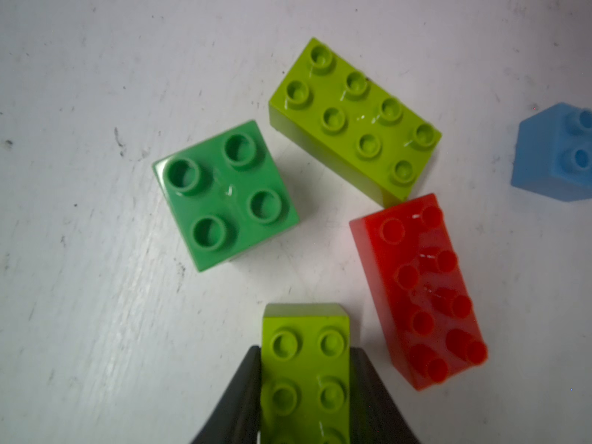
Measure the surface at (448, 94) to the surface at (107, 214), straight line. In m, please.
0.165

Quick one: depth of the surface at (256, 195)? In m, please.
0.068

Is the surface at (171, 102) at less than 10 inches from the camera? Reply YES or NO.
YES

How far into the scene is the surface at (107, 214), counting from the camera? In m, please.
0.105

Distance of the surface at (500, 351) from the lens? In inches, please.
4.5

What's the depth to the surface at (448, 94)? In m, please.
0.121

